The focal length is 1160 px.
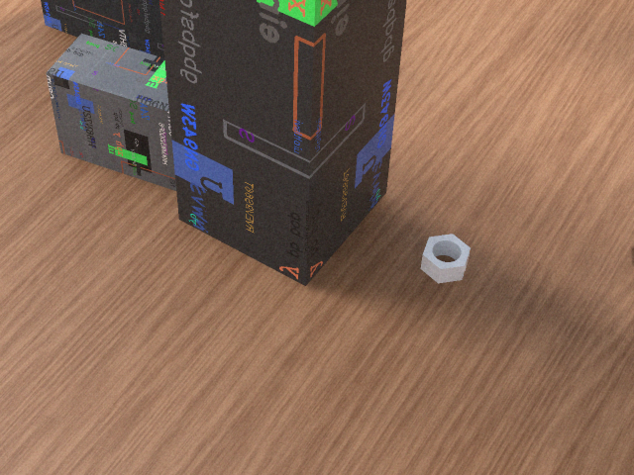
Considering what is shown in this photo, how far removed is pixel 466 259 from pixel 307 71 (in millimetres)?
135

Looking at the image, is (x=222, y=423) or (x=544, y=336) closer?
(x=222, y=423)

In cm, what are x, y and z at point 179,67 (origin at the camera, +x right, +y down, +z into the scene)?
(-5.5, -6.8, 46.5)

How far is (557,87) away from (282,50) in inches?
9.12

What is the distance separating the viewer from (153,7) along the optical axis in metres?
0.58

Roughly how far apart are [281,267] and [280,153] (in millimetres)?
70

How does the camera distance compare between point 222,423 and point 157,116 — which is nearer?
point 222,423

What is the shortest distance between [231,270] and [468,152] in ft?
0.45

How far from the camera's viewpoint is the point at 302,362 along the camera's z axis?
0.49 metres

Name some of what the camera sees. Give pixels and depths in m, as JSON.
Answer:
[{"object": "box", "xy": [114, 109], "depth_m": 0.526}]

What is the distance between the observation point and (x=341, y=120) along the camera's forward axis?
0.47 meters

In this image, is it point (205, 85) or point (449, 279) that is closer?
point (205, 85)

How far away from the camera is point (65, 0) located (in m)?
0.61

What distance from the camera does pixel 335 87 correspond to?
44.6 cm

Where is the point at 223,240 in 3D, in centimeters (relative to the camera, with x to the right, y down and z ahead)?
(-4.3, 0.2, 52.9)

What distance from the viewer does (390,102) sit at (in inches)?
19.89

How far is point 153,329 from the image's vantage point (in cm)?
49.7

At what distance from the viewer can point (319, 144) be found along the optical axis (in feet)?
1.50
